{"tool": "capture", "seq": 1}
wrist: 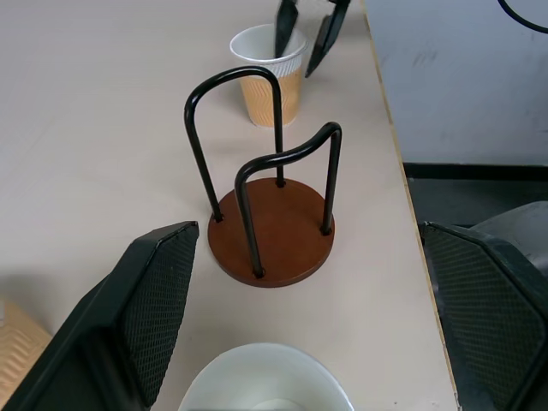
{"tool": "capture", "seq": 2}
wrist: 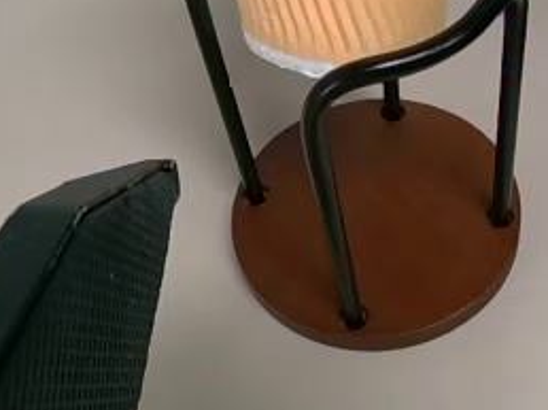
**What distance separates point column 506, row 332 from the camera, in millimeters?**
274 millimetres

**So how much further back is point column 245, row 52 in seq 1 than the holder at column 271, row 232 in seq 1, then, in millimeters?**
58 millimetres

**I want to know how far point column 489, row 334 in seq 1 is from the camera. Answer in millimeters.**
73 millimetres

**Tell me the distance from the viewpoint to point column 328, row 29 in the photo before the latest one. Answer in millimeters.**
291 millimetres

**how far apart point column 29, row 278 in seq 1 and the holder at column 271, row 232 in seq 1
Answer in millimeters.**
200 millimetres

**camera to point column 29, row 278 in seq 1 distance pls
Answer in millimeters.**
271 millimetres

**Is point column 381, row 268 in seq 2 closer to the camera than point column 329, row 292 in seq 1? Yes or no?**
no

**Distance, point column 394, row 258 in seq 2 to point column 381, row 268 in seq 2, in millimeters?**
6 millimetres

